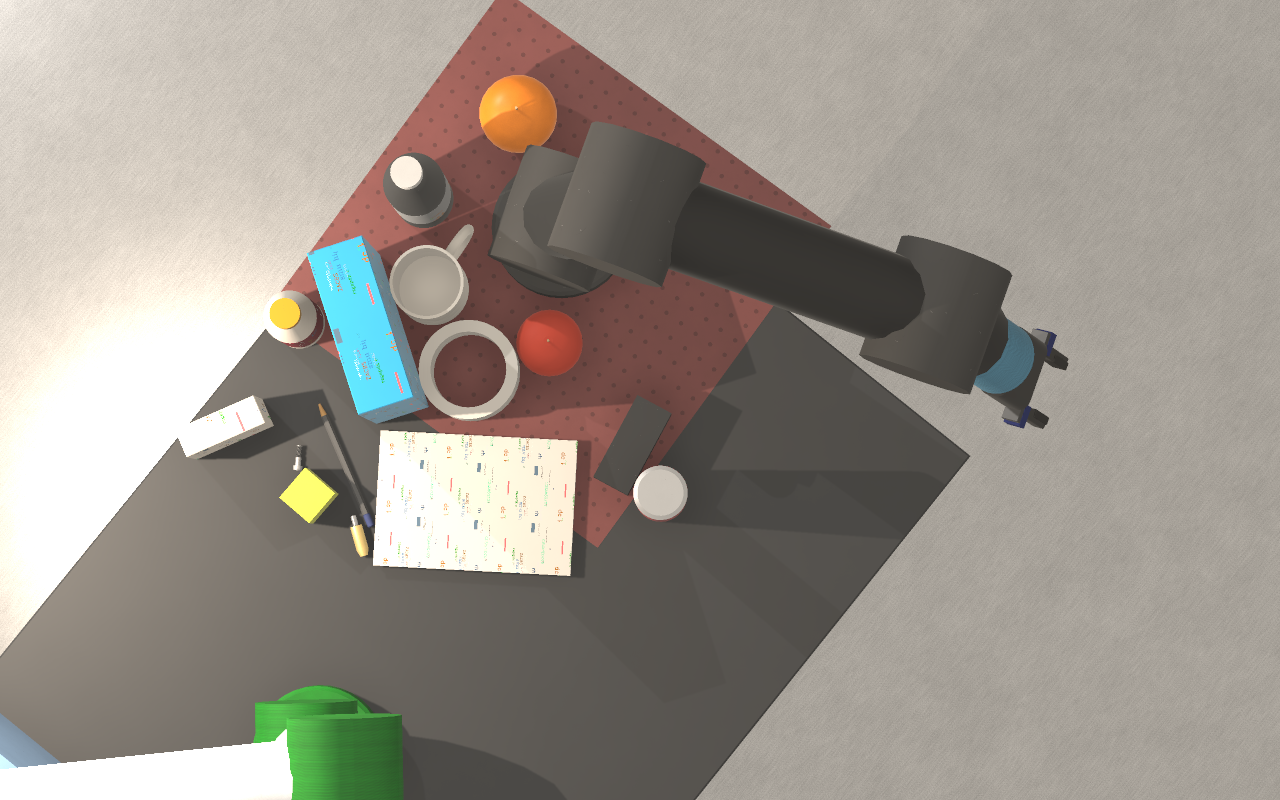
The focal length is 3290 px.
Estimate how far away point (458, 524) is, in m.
3.32
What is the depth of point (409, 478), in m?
3.32
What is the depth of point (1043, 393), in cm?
425.5
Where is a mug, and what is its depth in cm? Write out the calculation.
Position in the image: (432, 281)
Edge pixels: (392, 270), (466, 276)
Apparent size = √((466 − 392)² + (276 − 270)²) = 74 px
Physical size ≈ 7.7 cm
Depth = focal length × physical size / apparent size = 3290 × 7.7 / 74 = 342.3 cm
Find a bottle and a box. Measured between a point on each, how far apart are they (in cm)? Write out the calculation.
Bottle: at (294, 319), depth ≈ 320.9 cm
Box: at (224, 427), depth ≈ 326.5 cm
Difference across the image ≈ 13.0 cm
Depth difference = 326.5 − 320.9 = 5.6 cm
Straight-line distance = √(difference across the image² + depth difference²) = √(13.0² + 5.6²) = 14.2 cm
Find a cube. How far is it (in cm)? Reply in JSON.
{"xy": [309, 495], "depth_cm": 329.4}
